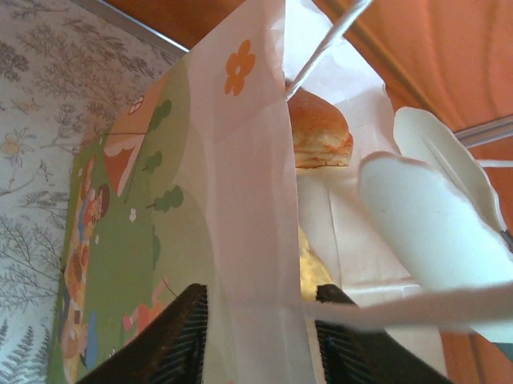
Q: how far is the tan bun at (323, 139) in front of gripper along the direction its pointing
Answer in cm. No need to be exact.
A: 9 centimetres.
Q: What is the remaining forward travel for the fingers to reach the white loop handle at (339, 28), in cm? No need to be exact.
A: 8 centimetres.
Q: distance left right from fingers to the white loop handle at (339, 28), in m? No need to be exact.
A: Right by 0.03 metres.
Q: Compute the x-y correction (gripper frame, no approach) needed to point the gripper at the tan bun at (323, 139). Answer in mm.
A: Right by 32 millimetres / up by 23 millimetres.
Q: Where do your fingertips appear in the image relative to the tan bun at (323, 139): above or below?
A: Below.
